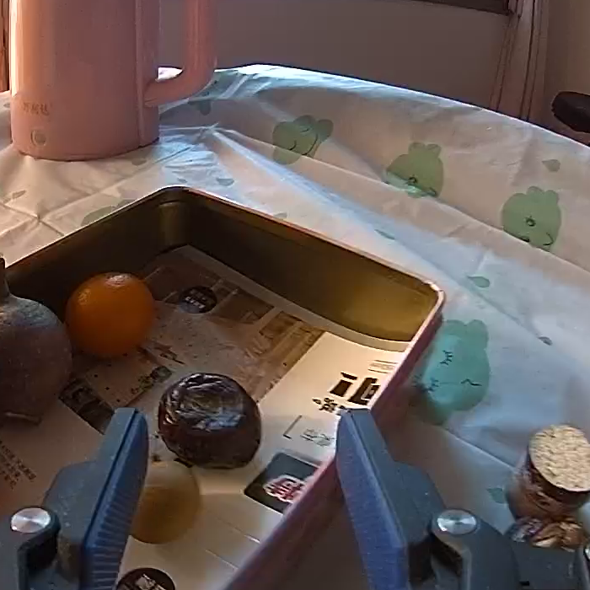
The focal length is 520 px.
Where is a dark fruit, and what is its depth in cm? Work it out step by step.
Pixel: (210, 421)
Endpoints: (209, 372), (209, 469)
Apparent size = 469 − 372 = 97 px
Real size ≈ 3.4 cm
Depth = focal length × real size ÷ apparent size = 520 × 3.4 ÷ 97 = 18.2 cm
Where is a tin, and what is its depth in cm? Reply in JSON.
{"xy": [401, 372], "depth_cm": 16.2}
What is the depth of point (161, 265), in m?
0.271
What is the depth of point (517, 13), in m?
1.746
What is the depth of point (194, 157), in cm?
39.9
